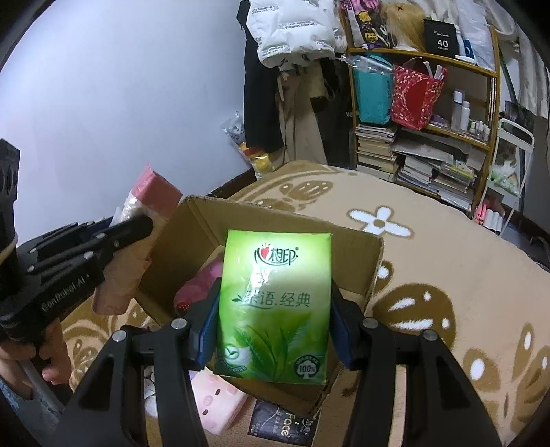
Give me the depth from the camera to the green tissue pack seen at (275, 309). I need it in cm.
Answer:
8.7
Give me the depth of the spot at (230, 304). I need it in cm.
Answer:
9.0
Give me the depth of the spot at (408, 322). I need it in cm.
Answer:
19.6
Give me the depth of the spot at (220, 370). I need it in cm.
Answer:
8.0
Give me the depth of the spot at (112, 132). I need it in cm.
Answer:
70.4
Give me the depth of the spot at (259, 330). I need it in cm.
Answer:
8.4
